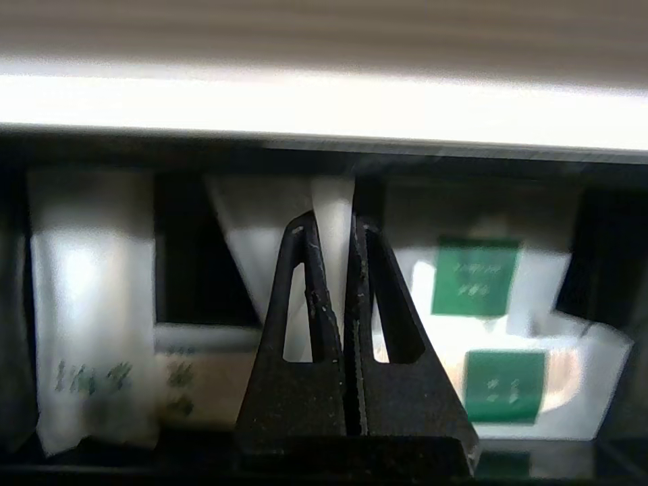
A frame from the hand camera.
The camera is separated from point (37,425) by 13 centimetres.
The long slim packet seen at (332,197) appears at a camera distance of 12 centimetres.
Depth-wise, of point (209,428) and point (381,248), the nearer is point (381,248).
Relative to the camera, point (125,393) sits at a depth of 14 centimetres.
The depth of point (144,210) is 13 centimetres.
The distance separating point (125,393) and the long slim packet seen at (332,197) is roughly 9 centimetres.
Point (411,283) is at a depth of 15 centimetres.
